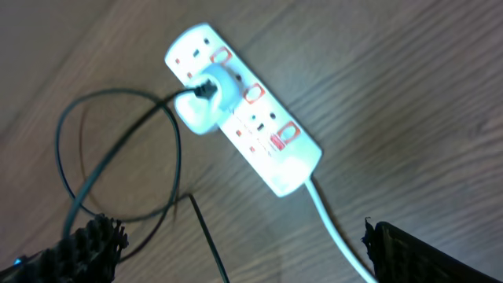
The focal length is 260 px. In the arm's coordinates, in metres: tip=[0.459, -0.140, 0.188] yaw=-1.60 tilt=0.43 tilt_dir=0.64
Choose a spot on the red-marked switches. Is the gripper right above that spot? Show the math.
Red-marked switches: pixel (284, 135)
Going straight down, the gripper lands at: (296, 160)
Error right in the picture ≈ -0.012 m
Error up in the picture ≈ 0.025 m
Picture right, in the arm's axes = (cos(yaw), sin(yaw)) = (cos(-1.60), sin(-1.60)) = (-0.029, -1.000)
Picture up, in the arm's axes = (-sin(yaw), cos(yaw)) = (1.000, -0.029)
Move = error right × picture right + error up × picture up = -0.012 × (-0.029, -1.000) + 0.025 × (1.000, -0.029) = (0.025, 0.011) m
New position = tip + move = (0.459, -0.140) + (0.025, 0.011) = (0.484, -0.129) m
Distance to move = √(0.025² + 0.011²) = 0.027 m
Lined up (within 0.02 m)? 0.027 ≥ 0.02, so no
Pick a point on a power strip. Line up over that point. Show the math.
Power strip: pixel (259, 125)
Going straight down, the gripper lands at: (296, 160)
Error right in the picture ≈ -0.038 m
Error up in the picture ≈ 0.034 m
Picture right, in the arm's axes = (cos(yaw), sin(yaw)) = (cos(-1.60), sin(-1.60)) = (-0.029, -1.000)
Picture up, in the arm's axes = (-sin(yaw), cos(yaw)) = (1.000, -0.029)
Move = error right × picture right + error up × picture up = -0.038 × (-0.029, -1.000) + 0.034 × (1.000, -0.029) = (0.035, 0.037) m
New position = tip + move = (0.459, -0.140) + (0.035, 0.037) = (0.494, -0.103) m
Distance to move = √(0.035² + 0.037²) = 0.051 m
Already lined up (within 0.02 m)? 0.051 ≥ 0.02, so no
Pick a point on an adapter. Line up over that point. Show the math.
Adapter: pixel (206, 99)
Going straight down, the gripper lands at: (296, 160)
Error right in the picture ≈ -0.083 m
Error up in the picture ≈ 0.060 m
Picture right, in the arm's axes = (cos(yaw), sin(yaw)) = (cos(-1.60), sin(-1.60)) = (-0.029, -1.000)
Picture up, in the arm's axes = (-sin(yaw), cos(yaw)) = (1.000, -0.029)
Move = error right × picture right + error up × picture up = -0.083 × (-0.029, -1.000) + 0.060 × (1.000, -0.029) = (0.062, 0.081) m
New position = tip + move = (0.459, -0.140) + (0.062, 0.081) = (0.521, -0.059) m
Distance to move = √(0.062² + 0.081²) = 0.102 m
Already lined up (within 0.02 m)? 0.102 ≥ 0.02, so no
